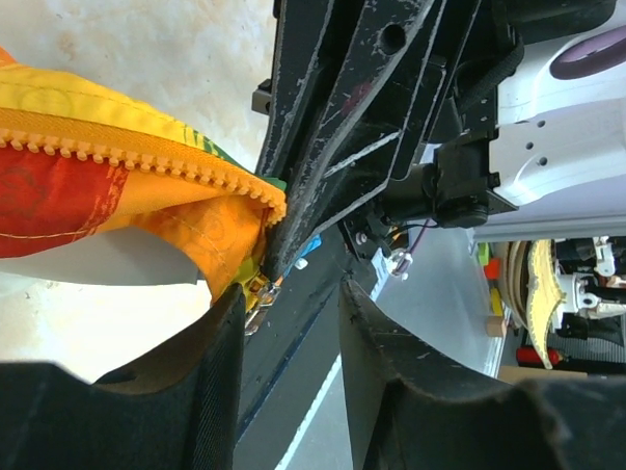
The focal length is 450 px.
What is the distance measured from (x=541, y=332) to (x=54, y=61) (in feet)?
3.046

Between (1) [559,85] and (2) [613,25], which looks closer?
(2) [613,25]

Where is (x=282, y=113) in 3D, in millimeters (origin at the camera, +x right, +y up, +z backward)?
(-9, 37, -138)

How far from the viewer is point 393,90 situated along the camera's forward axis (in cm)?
16.4

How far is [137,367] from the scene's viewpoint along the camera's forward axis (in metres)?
0.078

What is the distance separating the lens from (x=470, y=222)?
456 mm

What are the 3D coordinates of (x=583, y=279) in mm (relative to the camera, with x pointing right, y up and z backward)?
(796, -129, -1343)

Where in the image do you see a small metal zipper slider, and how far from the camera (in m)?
(261, 291), 0.141 m

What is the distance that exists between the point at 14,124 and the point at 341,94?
8.6 centimetres

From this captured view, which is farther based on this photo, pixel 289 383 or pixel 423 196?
pixel 423 196

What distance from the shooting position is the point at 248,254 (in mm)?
130

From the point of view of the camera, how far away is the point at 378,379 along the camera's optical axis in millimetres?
81

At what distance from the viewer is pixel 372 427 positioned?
0.273 ft

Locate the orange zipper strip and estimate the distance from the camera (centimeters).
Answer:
(76, 145), 9.5 centimeters

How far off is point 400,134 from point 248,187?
84 millimetres

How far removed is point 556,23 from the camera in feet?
0.730

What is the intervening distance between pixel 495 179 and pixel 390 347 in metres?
0.360

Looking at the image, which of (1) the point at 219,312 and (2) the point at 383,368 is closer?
(2) the point at 383,368

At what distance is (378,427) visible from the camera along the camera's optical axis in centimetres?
7.9
